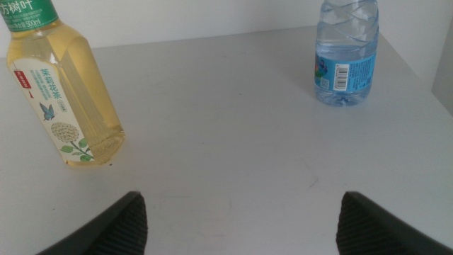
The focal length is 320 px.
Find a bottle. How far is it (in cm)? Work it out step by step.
Pixel: (51, 63)
Opposite edges: (26, 96), (93, 58)
Size in pixels = √((93 − 26)² + (96 − 58)²) = 77 px
Actual size ≈ 6.9 cm
Distance from the camera = focal length × actual size ÷ size in pixels = 320 × 6.9 ÷ 77 = 28.7 cm
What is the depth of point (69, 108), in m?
0.299
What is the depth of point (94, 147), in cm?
33.4
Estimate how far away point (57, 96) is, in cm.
29.0
